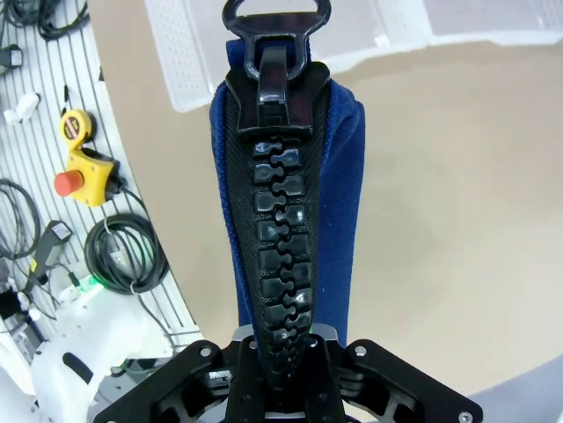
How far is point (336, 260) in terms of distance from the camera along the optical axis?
0.14m

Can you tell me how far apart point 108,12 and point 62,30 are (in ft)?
0.79

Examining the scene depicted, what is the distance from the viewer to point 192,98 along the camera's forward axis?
25.4 cm

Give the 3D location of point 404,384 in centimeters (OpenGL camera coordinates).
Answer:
(3.6, -5.0, -8.1)

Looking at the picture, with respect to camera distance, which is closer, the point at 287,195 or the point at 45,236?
the point at 287,195

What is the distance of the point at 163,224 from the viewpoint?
1.181 feet

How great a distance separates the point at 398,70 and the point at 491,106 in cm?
11.3

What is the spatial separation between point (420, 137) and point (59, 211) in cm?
62.8

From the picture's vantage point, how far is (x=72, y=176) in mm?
411

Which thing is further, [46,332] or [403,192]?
[46,332]

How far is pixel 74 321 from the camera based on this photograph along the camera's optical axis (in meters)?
0.43

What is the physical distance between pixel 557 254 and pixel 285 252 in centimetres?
44.8

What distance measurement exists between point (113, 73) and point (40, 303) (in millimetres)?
616

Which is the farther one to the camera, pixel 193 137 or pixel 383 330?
pixel 383 330

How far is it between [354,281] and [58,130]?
0.56 meters

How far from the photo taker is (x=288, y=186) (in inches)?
3.03

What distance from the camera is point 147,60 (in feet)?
0.98

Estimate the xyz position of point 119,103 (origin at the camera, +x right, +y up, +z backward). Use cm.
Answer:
(-18.7, 13.1, -31.9)

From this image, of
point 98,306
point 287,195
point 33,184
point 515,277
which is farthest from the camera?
point 33,184

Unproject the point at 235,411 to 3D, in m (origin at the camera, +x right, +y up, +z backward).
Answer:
(-0.012, -0.050, -0.072)

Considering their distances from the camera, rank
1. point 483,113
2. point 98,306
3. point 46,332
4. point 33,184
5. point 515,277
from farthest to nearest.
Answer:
point 46,332 → point 33,184 → point 98,306 → point 515,277 → point 483,113

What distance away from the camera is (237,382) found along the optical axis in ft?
0.27

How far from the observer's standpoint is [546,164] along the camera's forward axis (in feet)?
0.94
